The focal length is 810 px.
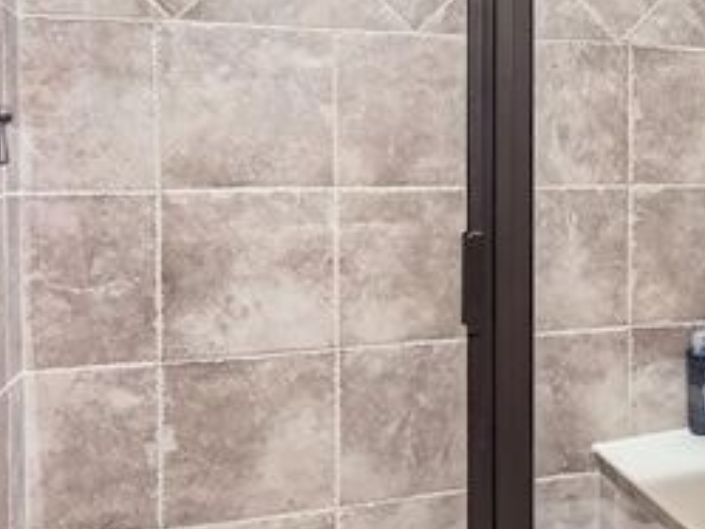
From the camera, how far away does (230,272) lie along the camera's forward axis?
169cm

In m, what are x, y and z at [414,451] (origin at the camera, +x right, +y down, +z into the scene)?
(0.14, 0.36, 1.69)

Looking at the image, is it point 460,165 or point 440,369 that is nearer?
point 460,165

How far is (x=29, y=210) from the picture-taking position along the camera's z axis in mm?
1634

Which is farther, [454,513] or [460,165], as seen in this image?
[454,513]

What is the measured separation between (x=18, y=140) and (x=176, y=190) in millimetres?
273

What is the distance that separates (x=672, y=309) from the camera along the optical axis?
5.69 feet

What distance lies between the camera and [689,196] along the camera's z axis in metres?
1.66

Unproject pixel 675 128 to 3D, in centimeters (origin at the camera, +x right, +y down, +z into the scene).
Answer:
(70, -29, 165)

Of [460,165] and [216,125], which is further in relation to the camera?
[216,125]

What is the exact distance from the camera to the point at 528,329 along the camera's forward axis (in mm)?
1101

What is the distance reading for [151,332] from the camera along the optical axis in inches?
66.6

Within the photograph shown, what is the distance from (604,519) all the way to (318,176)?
2.94 feet

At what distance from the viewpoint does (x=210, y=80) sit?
64.0 inches

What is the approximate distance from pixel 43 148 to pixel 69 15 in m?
0.25

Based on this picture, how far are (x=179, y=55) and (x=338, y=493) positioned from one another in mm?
917

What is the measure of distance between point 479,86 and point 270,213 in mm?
694

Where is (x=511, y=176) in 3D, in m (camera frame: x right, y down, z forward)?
(0.21, -0.12, 1.07)

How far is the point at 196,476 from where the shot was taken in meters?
1.74

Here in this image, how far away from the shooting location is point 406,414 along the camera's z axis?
66.9 inches

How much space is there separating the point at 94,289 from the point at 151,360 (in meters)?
0.17
